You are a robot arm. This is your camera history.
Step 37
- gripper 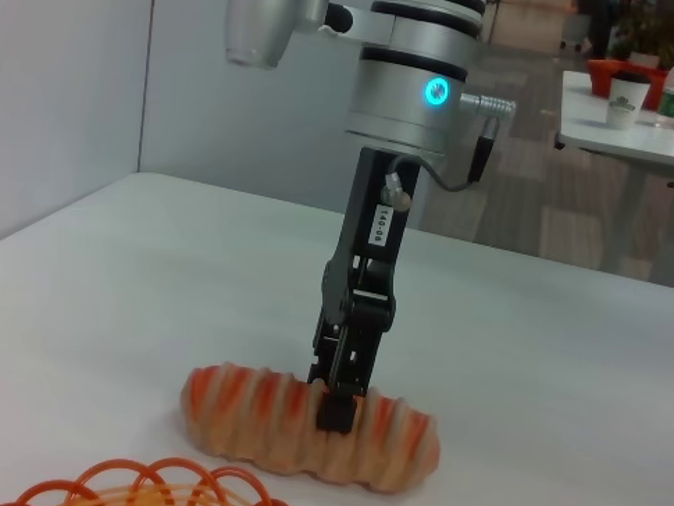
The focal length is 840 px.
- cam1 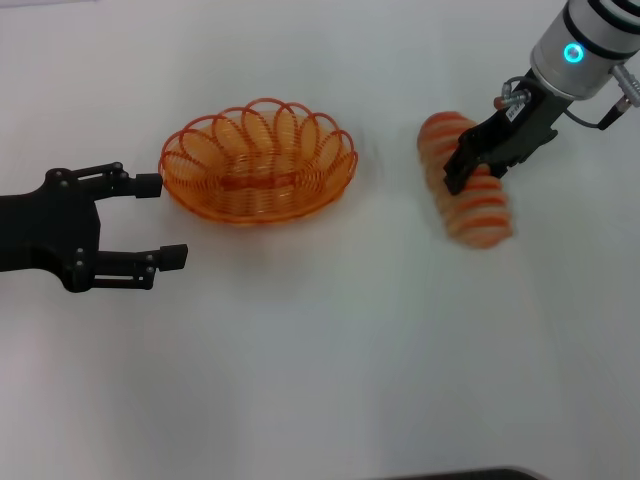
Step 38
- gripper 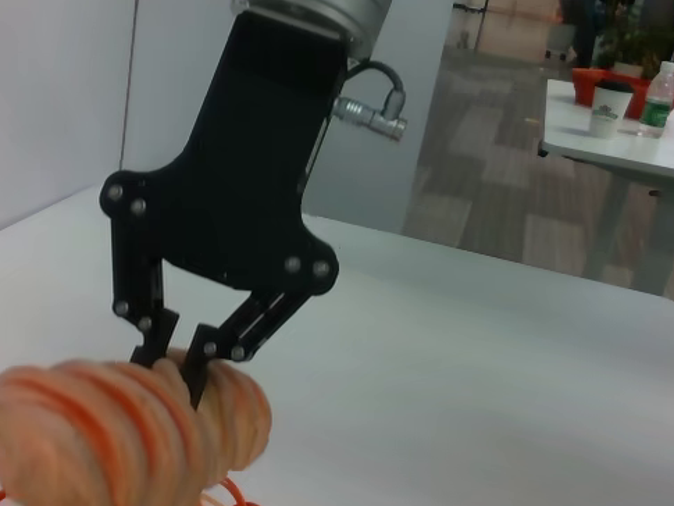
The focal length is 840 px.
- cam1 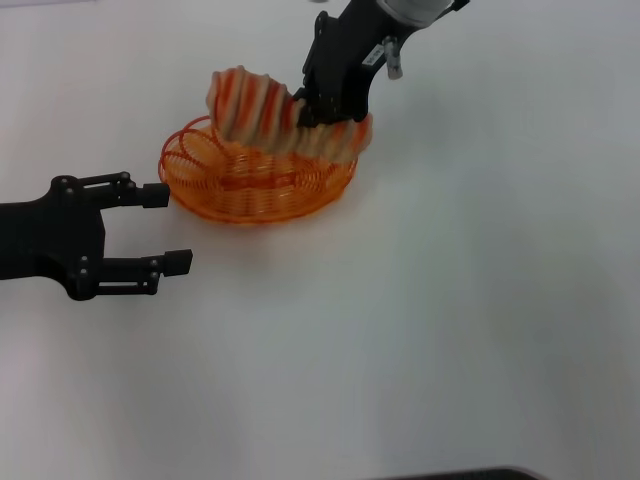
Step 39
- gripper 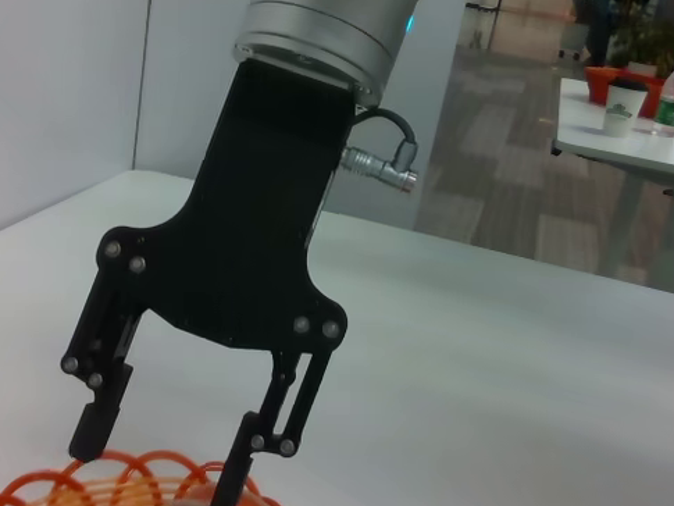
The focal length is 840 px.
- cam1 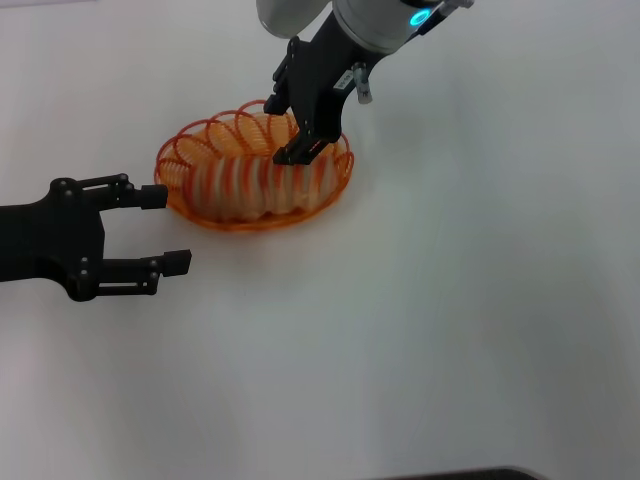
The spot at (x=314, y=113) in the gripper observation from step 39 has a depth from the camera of 0.237 meters.
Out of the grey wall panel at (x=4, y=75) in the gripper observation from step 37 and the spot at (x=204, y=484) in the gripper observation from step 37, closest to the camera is the spot at (x=204, y=484) in the gripper observation from step 37.
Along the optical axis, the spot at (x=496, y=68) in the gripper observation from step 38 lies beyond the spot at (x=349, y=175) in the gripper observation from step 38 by 3.952 meters.
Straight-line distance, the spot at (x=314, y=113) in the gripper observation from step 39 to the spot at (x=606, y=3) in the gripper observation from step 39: 5.048 meters.
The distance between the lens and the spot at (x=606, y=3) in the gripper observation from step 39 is 4.856 meters.
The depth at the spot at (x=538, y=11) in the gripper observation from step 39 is 4.831 meters.
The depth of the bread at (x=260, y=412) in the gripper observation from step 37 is 0.437 meters.
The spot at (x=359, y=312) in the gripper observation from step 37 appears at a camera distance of 0.409 meters.
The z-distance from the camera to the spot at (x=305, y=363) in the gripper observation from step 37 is 0.558 meters.
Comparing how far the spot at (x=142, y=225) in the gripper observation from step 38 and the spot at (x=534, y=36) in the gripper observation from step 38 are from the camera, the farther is the spot at (x=534, y=36) in the gripper observation from step 38.
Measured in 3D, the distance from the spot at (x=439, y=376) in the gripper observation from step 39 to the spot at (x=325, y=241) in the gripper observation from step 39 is 0.236 meters.
